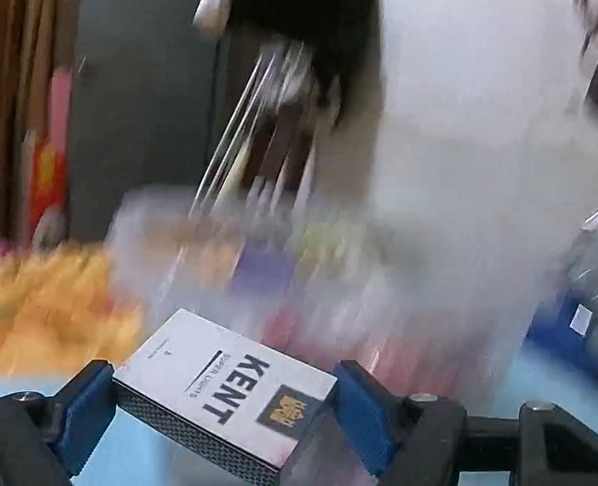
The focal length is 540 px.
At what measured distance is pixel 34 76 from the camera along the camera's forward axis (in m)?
2.33

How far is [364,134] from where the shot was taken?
4.965 feet

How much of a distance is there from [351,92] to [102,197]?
1.59 m

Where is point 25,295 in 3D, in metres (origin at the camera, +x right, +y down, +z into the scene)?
(-0.563, 0.109, 1.006)

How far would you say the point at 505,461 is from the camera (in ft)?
0.30

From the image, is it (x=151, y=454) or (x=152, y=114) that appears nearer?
(x=151, y=454)

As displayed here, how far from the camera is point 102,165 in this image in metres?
2.59

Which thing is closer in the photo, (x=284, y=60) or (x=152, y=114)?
(x=284, y=60)

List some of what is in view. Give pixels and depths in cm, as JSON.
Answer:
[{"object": "white Kent cigarette pack", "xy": [223, 396], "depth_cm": 13.7}]

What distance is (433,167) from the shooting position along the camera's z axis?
1.25 m

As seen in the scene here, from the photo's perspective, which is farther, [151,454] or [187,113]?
[187,113]

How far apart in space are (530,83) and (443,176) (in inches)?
12.73

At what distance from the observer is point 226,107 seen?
2763mm

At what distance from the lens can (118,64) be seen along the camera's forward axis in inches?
98.06

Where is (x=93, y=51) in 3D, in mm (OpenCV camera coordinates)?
(-1001, -965, 2410)

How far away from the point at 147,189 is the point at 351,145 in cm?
149.1

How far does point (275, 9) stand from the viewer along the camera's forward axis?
131.9 centimetres

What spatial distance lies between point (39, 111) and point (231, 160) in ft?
3.70
